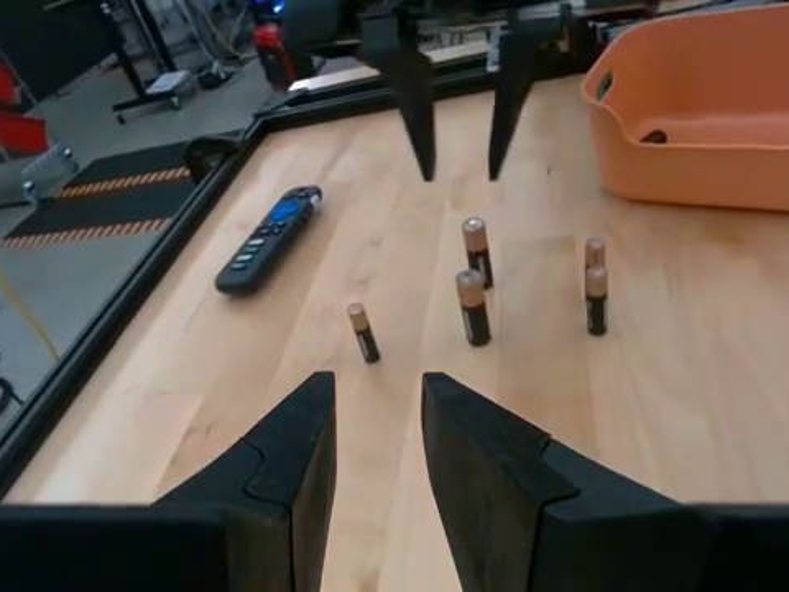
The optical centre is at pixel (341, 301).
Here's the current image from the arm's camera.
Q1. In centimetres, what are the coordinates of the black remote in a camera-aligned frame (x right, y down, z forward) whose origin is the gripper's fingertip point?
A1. (-8.1, -4.7, 30.9)

